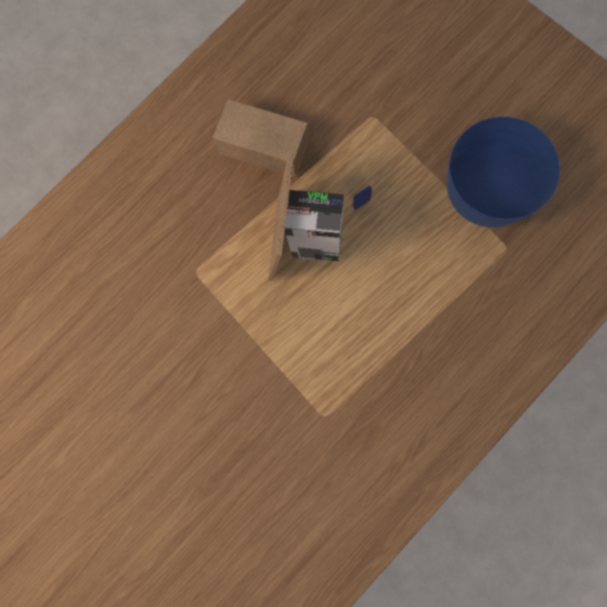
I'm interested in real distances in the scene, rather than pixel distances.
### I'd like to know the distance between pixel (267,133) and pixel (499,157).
Approx. 41 cm.

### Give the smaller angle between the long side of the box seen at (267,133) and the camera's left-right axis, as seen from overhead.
Approx. 19 degrees.

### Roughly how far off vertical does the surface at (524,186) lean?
Approx. 90 degrees.

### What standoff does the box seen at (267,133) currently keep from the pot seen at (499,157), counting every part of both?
Approx. 24 cm.

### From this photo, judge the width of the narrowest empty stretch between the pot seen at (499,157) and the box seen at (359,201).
Approx. 13 cm.

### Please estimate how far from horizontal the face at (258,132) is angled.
Approx. 0 degrees.

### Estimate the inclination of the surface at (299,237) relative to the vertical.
Approx. 0 degrees.

